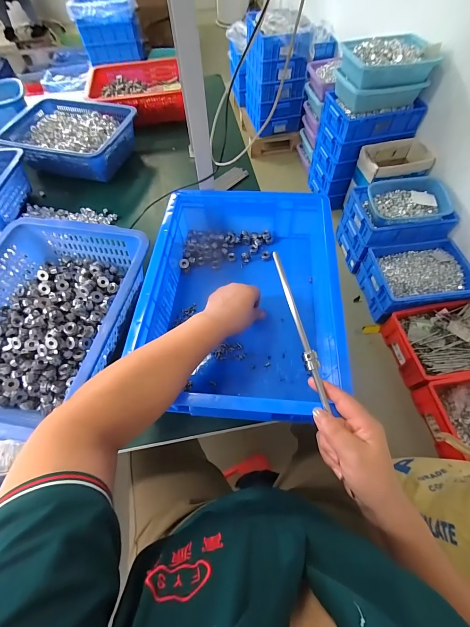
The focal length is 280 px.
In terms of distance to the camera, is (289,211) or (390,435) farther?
(390,435)

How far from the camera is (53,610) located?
15.1 centimetres

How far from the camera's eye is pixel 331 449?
30.8 centimetres

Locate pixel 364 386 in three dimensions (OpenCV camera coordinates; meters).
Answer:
(0.605, 0.344, 1.289)

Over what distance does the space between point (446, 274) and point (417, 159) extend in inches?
26.80

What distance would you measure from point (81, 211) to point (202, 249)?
13.82 inches

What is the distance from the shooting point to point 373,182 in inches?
55.09

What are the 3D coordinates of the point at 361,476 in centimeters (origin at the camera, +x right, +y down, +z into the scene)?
(12.8, 16.6, 28.0)

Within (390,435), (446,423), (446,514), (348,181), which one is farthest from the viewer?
(348,181)

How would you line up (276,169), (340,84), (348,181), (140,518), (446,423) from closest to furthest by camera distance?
1. (140,518)
2. (446,423)
3. (340,84)
4. (348,181)
5. (276,169)

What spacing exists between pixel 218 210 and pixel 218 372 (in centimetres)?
33.3

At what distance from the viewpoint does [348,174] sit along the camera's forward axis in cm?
158.7

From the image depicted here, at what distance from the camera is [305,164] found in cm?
206.8

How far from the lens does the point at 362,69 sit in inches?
48.56

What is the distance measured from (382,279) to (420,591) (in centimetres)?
123.4

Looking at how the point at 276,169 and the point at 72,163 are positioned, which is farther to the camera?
the point at 276,169

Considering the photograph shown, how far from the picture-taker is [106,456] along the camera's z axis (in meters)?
0.266

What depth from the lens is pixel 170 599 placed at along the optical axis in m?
0.187

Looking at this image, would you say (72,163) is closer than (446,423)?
Yes

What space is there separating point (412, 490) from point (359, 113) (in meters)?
1.579

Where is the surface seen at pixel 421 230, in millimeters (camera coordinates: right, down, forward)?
(923, -409, 1361)

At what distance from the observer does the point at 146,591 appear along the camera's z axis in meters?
0.191

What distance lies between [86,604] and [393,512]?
0.273 meters
